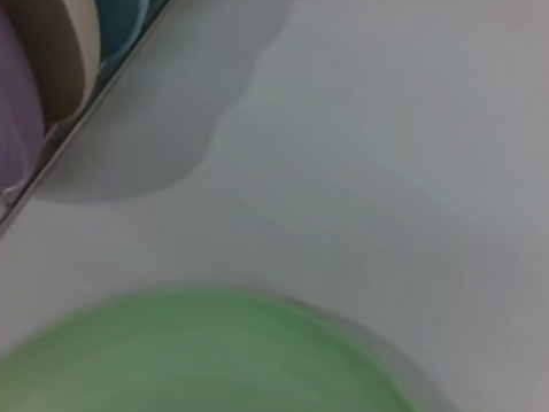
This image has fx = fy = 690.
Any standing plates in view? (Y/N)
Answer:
Y
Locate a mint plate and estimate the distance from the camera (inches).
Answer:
<188, 399>, 9.6 inches
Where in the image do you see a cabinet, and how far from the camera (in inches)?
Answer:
I'd need a view that shows the cabinet, and this one doesn't.
